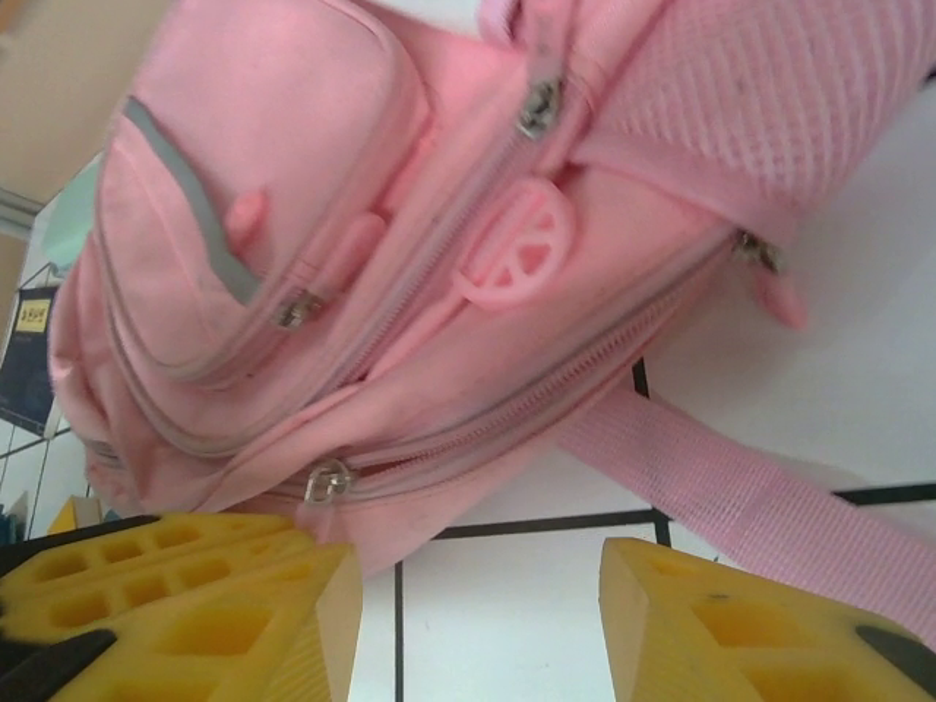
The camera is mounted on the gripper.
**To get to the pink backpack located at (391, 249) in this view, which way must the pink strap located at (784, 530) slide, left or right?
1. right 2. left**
2

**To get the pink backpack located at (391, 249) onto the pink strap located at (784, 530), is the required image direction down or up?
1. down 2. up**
1

